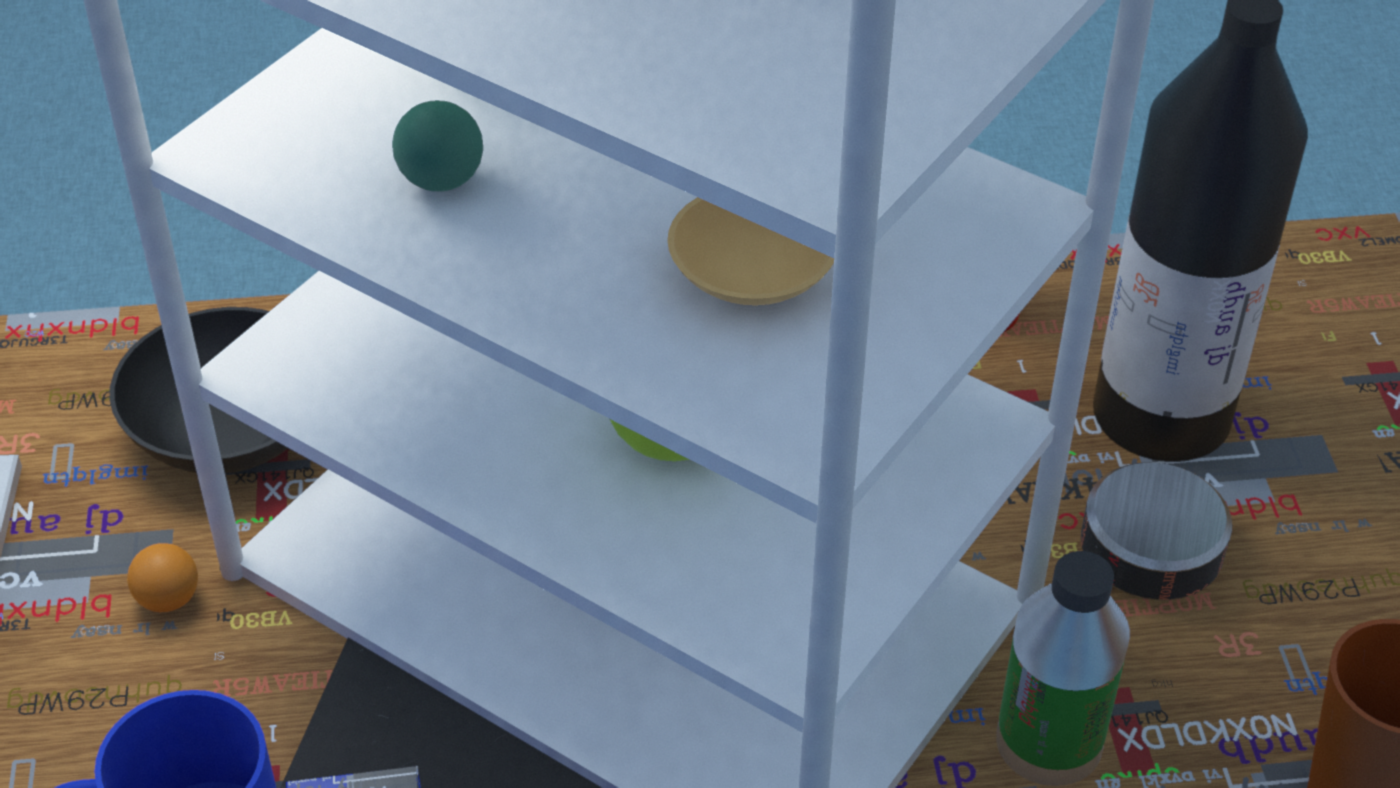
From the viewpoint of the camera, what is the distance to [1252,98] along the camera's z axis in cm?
115.8

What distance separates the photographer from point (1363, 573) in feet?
4.180

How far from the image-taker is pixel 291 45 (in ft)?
8.909

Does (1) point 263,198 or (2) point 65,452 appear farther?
(2) point 65,452

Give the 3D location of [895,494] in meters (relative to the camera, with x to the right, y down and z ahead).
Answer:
(0.100, 0.052, 1.100)

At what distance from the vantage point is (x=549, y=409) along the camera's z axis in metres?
1.141

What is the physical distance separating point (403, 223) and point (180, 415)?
1.298 feet

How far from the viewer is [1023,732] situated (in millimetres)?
1147

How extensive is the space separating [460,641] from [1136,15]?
1.731ft

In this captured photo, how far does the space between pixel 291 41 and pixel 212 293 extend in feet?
1.543

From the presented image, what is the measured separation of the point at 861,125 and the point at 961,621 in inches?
21.74

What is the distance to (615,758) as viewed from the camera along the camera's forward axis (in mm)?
1165

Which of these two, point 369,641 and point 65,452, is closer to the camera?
point 369,641

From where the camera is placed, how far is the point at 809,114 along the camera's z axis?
837 mm

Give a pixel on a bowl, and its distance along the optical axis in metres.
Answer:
[741,257], 0.996 metres

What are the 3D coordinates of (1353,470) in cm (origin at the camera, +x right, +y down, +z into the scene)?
(40.6, 4.8, 133.2)

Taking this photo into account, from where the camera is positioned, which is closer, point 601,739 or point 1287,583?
point 601,739

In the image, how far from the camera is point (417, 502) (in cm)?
109.4
